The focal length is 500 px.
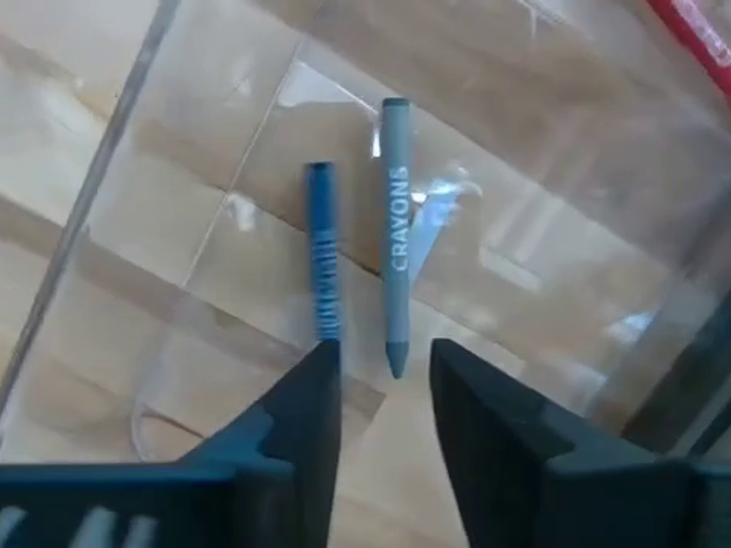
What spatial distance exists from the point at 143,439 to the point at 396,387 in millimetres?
93

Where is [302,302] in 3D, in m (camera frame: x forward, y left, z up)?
(0.167, 0.021, -0.010)

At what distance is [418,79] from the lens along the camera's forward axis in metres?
0.153

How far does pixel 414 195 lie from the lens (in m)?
0.162

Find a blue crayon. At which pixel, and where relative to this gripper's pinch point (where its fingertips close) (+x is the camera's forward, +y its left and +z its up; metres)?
[325, 250], offset (0.049, 0.019, 0.027)

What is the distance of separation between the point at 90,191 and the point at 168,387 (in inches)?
2.77

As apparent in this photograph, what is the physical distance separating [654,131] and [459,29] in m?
0.073

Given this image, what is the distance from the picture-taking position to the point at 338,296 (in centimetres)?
16.6

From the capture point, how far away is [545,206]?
16.8cm

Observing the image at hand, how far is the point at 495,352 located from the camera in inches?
7.05

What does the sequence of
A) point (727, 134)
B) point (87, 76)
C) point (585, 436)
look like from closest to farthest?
1. point (585, 436)
2. point (87, 76)
3. point (727, 134)

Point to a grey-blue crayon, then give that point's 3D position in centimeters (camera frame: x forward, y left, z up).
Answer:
(393,229), at (15.8, -0.9, 1.4)

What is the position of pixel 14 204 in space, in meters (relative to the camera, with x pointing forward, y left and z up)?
(0.149, 0.110, 0.022)

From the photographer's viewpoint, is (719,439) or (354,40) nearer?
(354,40)

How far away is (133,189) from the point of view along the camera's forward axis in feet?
0.500

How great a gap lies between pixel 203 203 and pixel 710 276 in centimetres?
17.8

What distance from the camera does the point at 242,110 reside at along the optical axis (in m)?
0.150

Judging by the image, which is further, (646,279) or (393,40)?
(646,279)

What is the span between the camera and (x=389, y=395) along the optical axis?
0.587 feet
